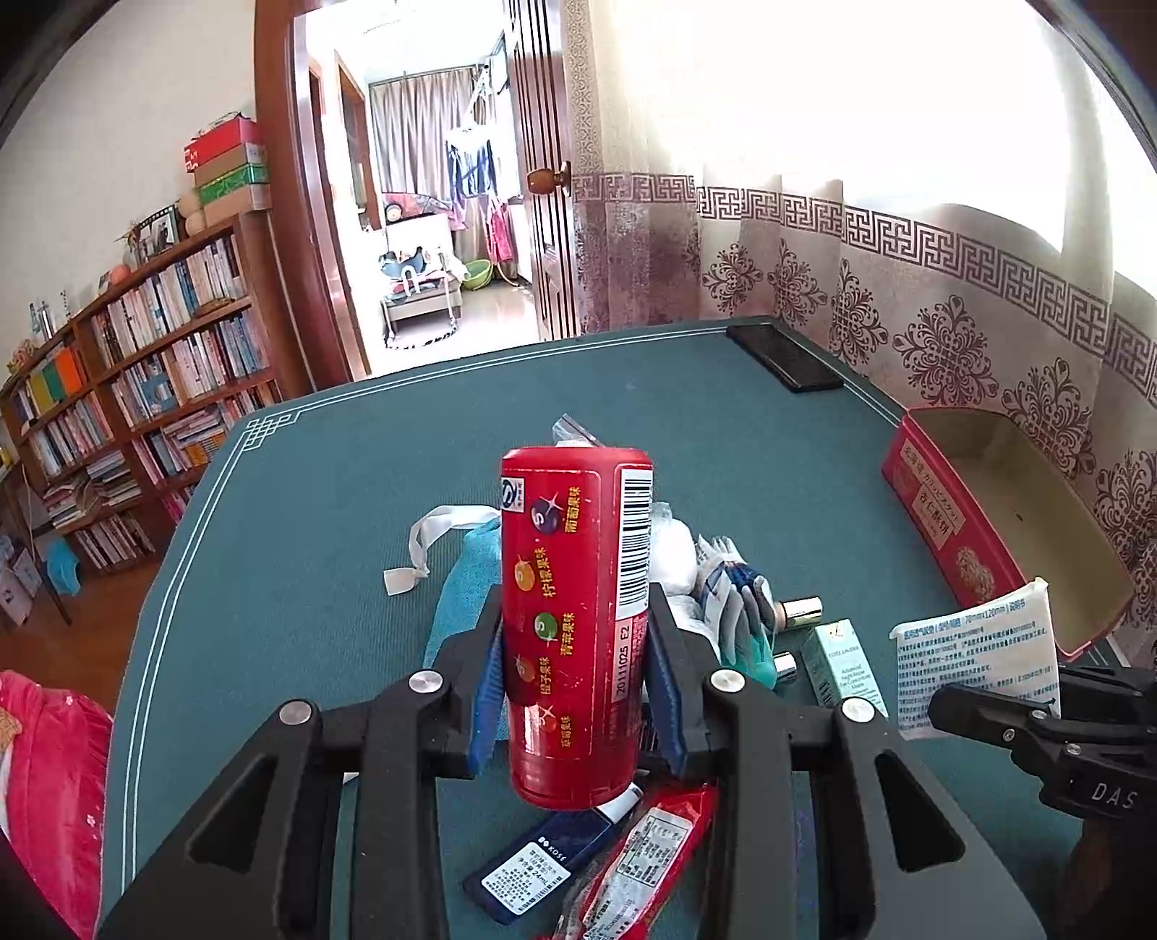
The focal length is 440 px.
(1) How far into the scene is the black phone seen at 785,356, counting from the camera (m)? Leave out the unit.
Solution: 0.466
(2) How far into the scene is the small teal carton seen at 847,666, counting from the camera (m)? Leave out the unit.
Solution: 0.179
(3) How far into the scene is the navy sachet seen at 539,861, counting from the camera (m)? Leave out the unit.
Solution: 0.129
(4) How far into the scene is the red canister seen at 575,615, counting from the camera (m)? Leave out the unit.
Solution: 0.089
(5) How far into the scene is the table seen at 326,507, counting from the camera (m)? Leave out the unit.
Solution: 0.331
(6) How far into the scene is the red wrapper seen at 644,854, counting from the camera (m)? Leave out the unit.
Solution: 0.126
